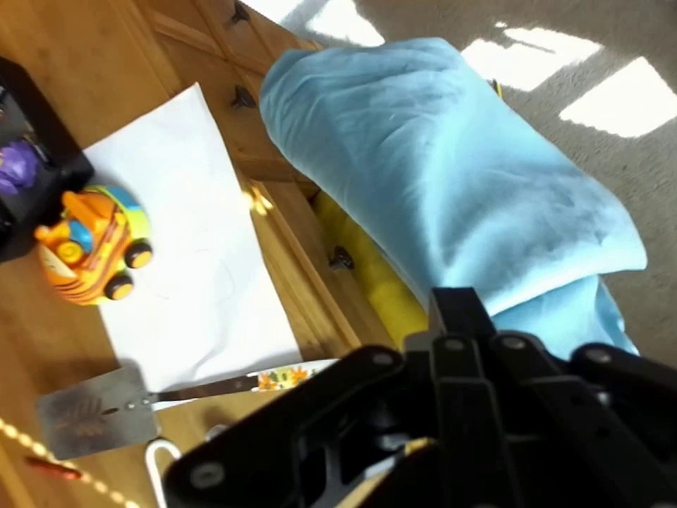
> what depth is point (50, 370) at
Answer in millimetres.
around 613 mm
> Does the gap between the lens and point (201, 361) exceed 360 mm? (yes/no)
yes
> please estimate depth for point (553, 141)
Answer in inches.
around 41.4 in
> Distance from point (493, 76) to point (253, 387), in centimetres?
around 87.5 cm
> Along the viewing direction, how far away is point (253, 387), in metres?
around 0.496 m
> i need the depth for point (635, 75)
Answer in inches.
around 38.3 in
